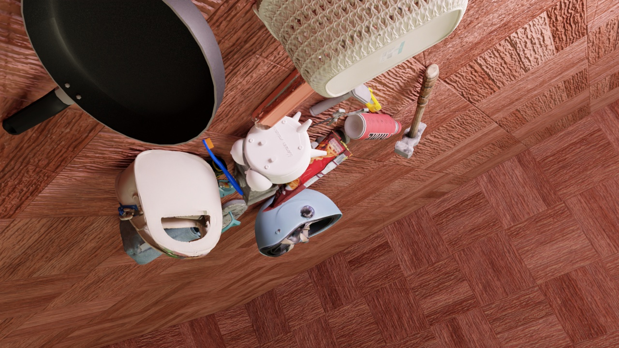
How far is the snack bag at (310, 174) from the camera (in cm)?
91.5
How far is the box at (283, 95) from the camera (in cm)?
77.4
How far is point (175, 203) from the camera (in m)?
0.766
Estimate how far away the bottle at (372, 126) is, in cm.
106.1
